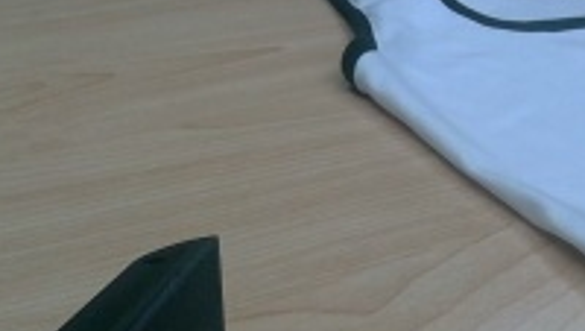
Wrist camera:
How far back from the lens is the point at x=226, y=124? Report lengths in m. Roughly is fine. Return JSON.
Answer:
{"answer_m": 0.25}
Under 0.1 metres from the camera, the point at x=118, y=309? Return JSON.
Answer:
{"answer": true}
Can you tell me whether the point at x=484, y=221 or the point at x=176, y=320 is closer to the camera? Return JSON.
Answer:
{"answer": "point at x=176, y=320"}
The point at x=226, y=124 from the point at x=527, y=57, distance? Report lengths in m. Roughly is fine. Return JSON.
Answer:
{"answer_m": 0.14}
How far is the point at x=527, y=57 from me, looking through this camera? Report lengths in m. Roughly is fine. Return JSON.
Answer:
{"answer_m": 0.29}
Between the point at x=176, y=320 and the point at x=171, y=33, what's the distance? Report lengths in m. Roughly is fine. Return JSON.
Answer:
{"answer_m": 0.25}
What distance separates the point at x=171, y=33 from the camera? Report lengths in m. Roughly is fine. Return JSON.
Answer:
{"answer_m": 0.31}
